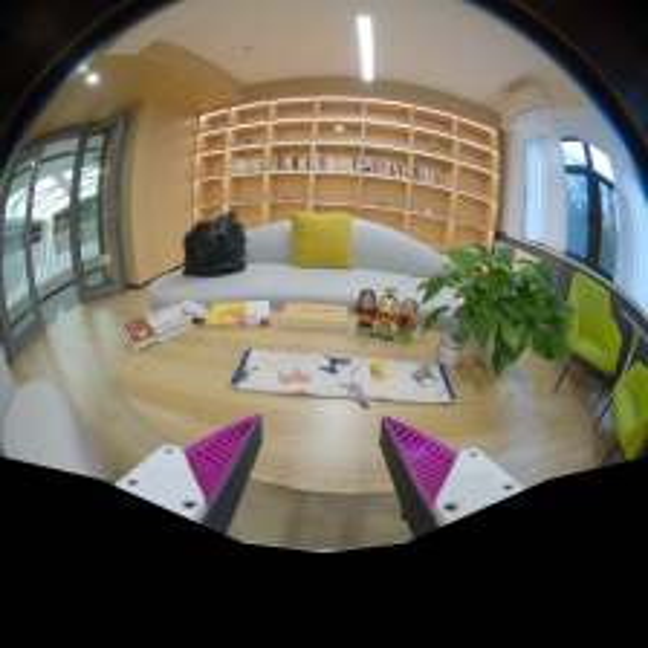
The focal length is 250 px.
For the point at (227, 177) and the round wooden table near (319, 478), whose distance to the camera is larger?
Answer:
the point at (227, 177)
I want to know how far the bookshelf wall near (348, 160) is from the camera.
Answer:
about 2.52 meters
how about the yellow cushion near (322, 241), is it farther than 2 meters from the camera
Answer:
nope
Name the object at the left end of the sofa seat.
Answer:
It is a black bag.
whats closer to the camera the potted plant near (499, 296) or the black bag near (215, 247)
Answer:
the potted plant
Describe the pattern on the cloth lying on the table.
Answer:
Colourful animal-like figures on white
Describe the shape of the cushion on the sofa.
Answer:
The cushion is roughly square.
